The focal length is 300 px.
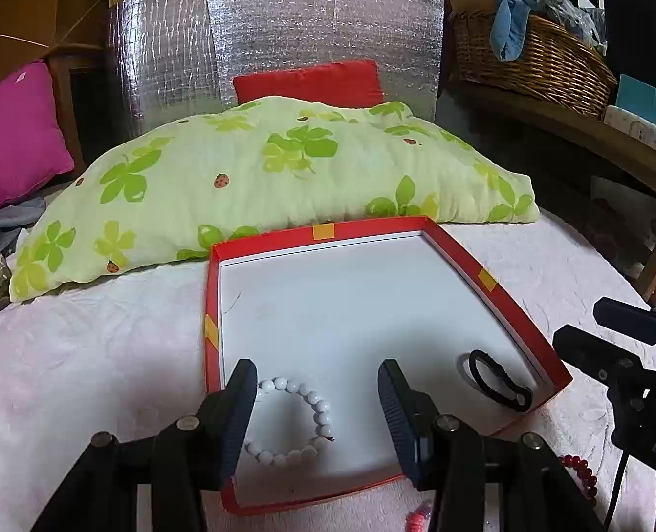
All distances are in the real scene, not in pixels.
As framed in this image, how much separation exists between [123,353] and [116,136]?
848mm

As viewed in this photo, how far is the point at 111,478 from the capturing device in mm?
45

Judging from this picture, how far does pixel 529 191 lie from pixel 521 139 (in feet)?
2.189

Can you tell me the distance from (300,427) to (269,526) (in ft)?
0.238

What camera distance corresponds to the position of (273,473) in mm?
151

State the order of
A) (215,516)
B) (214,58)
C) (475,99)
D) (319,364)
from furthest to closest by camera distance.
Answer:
(475,99)
(214,58)
(319,364)
(215,516)

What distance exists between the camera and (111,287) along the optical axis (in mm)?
302

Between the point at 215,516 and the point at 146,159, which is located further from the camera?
the point at 146,159

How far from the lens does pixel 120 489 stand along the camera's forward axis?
46mm

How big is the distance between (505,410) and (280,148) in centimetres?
37.2

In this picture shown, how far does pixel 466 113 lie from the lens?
893 mm

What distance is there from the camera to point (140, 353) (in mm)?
223

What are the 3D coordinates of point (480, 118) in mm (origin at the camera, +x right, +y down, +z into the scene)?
(559, -550, 905)

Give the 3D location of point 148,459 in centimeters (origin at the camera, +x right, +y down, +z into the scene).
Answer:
(-5.0, 5.3, 5.9)

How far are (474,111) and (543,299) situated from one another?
0.885 metres

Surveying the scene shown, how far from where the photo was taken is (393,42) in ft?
2.351

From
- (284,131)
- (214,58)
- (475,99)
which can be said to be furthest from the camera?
(475,99)

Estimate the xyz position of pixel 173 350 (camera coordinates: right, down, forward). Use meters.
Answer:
(-0.136, 0.073, 0.231)

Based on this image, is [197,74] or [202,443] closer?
[202,443]

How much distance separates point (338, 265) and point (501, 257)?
0.763 ft

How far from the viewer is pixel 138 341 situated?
23.5 centimetres

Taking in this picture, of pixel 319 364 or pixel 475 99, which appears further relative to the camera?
pixel 475 99

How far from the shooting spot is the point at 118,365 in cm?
21.0
